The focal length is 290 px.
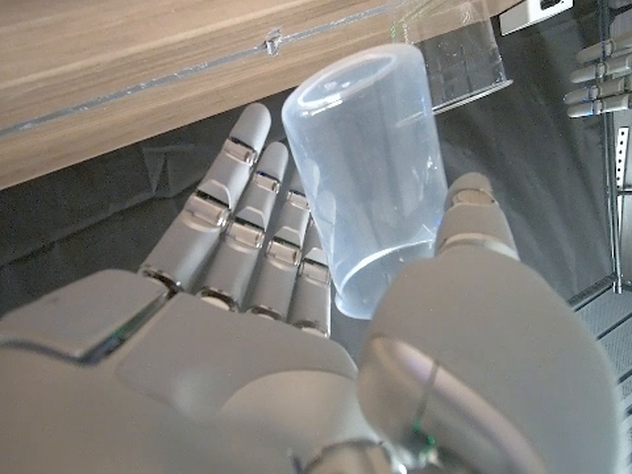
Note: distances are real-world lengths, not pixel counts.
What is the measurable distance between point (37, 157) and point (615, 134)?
1.39 metres

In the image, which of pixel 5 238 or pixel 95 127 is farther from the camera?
pixel 5 238

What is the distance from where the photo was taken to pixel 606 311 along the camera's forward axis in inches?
72.20

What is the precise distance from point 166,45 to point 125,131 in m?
0.24

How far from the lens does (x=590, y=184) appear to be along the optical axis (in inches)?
37.46

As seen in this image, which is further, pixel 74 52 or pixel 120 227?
pixel 120 227

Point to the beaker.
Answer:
(462,55)

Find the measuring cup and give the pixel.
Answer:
(371,171)

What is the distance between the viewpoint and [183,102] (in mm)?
410

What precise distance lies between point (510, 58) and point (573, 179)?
0.40m

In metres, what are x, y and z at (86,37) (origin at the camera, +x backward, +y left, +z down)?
(-0.189, 0.152, -0.122)

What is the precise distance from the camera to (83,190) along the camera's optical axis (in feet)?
1.72

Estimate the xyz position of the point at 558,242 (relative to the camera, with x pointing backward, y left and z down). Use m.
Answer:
(-0.947, -0.747, 0.019)

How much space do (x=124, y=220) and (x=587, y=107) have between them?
739 millimetres

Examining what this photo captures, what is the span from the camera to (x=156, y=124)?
0.46 meters

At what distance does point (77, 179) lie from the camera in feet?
1.70

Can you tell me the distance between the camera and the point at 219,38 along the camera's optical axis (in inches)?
10.62

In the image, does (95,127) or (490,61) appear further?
(95,127)

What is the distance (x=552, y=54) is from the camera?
830mm
